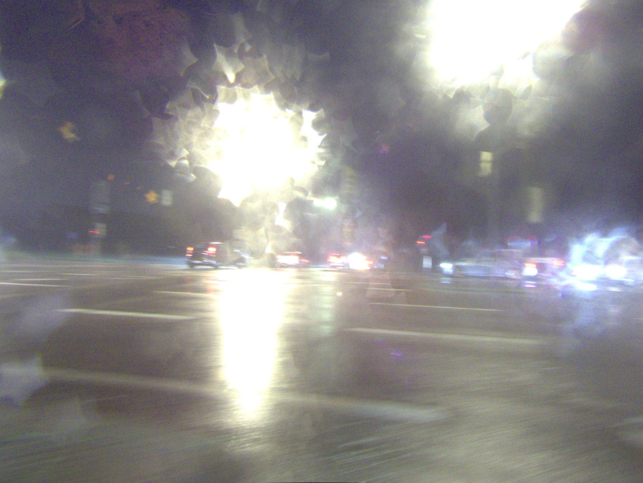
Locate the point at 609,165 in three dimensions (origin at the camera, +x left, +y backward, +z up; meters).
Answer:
(-27.94, -38.68, 7.06)

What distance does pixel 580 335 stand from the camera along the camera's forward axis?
266 inches

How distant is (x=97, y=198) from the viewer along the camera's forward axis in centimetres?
3639

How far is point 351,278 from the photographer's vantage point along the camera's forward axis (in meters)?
15.6

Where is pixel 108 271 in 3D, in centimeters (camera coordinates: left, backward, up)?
(869, -1604, -118)

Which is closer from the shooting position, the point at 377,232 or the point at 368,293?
the point at 368,293

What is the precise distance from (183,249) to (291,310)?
13858 millimetres

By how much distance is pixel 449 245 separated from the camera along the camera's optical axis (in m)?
54.6

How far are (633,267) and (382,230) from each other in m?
30.5

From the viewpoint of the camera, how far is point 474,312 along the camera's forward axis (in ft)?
28.2

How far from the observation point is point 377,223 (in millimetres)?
48100

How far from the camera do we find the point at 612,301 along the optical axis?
10677 millimetres

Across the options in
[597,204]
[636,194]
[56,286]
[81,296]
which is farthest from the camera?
[597,204]

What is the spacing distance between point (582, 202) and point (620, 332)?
121 feet

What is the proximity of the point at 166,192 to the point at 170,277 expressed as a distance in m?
22.5

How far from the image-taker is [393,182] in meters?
50.1

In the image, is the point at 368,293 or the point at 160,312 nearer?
the point at 160,312

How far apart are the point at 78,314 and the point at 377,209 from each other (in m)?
47.9

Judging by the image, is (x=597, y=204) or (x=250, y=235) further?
(x=597, y=204)

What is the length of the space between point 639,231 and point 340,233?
31.9 meters

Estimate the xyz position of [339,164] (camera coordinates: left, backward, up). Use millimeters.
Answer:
(-1226, -26886, 5051)

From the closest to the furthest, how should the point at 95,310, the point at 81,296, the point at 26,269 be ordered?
the point at 95,310 < the point at 81,296 < the point at 26,269

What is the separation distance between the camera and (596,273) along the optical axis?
18757 mm
